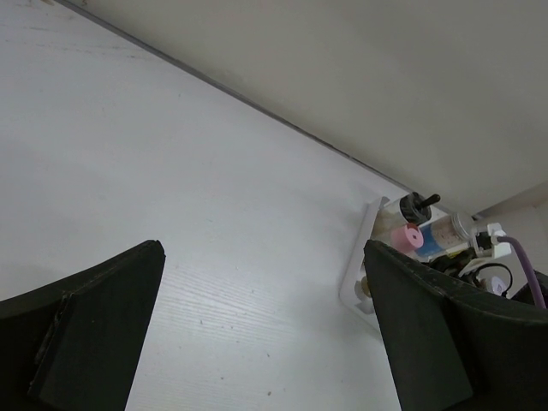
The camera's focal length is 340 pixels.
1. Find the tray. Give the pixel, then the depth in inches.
[358, 278], 23.9 inches
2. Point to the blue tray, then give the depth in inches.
There isn't a blue tray in this view.
